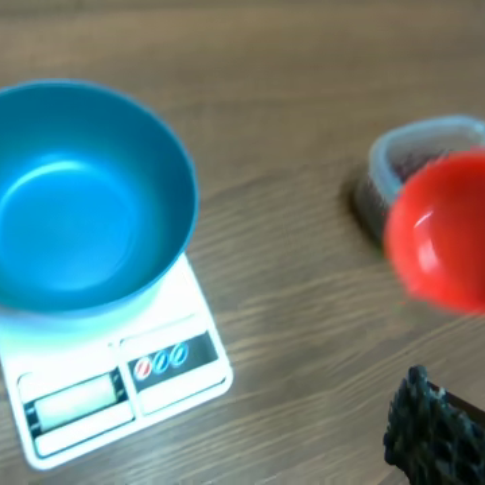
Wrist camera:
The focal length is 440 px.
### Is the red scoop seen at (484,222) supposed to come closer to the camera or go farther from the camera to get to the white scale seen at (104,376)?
Farther

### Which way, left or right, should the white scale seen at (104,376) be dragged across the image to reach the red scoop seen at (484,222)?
Right

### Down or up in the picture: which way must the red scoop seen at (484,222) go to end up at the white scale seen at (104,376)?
Down

